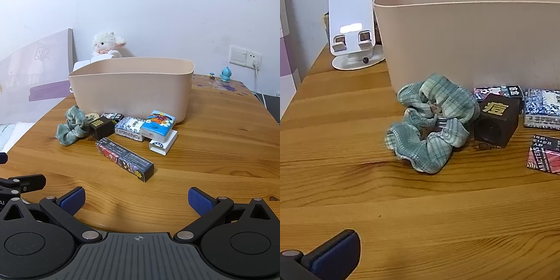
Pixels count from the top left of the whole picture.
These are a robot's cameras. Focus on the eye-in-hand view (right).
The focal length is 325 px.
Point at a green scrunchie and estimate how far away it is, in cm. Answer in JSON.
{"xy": [426, 127], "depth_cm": 30.1}
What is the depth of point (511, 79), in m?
0.35
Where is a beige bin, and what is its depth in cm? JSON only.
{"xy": [506, 34], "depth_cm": 30.8}
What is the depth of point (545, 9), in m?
0.29
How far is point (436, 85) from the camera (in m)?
0.28
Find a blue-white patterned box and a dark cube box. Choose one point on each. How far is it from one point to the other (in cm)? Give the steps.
Blue-white patterned box: pixel (555, 110), depth ≈ 31.7 cm
Dark cube box: pixel (495, 119), depth ≈ 29.3 cm
Gap in the image plane ≈ 6.4 cm
Depth gap = 31.7 - 29.3 = 2.4 cm
Total distance = √(gap in the image plane² + depth gap²) = √(6.4² + 2.4²) = 6.8 cm
